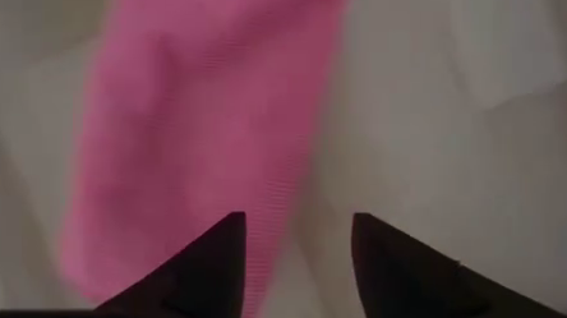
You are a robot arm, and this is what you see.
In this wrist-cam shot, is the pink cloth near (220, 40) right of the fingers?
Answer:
No.
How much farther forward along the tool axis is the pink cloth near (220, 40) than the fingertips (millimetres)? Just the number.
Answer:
80
